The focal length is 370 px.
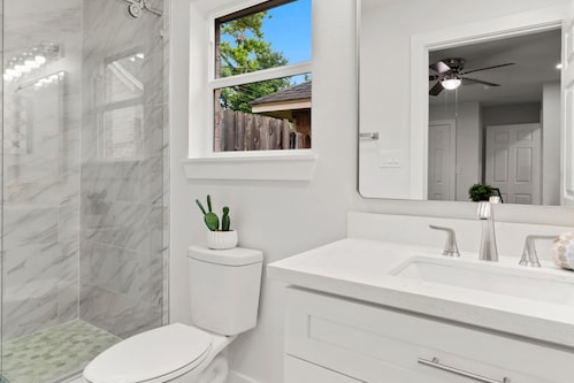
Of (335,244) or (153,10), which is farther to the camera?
(153,10)

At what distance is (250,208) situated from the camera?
1.85m

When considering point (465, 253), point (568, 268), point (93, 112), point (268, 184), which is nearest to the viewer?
point (568, 268)

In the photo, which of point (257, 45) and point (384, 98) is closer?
point (384, 98)

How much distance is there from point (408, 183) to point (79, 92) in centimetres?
186

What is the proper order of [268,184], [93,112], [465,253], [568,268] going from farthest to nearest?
[93,112] → [268,184] → [465,253] → [568,268]

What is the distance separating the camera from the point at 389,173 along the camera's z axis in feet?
4.66

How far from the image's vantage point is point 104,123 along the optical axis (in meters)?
2.12

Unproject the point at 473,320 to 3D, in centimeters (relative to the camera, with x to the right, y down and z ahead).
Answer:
(37, 25, 76)

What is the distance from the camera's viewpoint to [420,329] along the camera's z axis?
0.83 meters

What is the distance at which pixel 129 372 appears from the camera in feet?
4.39

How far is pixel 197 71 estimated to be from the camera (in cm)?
211

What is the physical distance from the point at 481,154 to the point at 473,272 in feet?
1.32

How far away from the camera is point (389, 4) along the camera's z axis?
1.39 m

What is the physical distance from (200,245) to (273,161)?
582mm

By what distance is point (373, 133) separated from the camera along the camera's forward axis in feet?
4.75

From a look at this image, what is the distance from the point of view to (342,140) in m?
1.53

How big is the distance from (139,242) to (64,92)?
0.94 metres

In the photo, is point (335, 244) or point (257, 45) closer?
point (335, 244)

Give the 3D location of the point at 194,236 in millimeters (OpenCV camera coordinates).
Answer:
(-514, 248, 2113)

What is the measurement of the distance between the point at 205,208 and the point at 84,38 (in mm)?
1186

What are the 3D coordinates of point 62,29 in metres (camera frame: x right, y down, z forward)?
(-1.24, -0.90, 2.04)

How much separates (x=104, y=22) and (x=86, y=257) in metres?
1.35
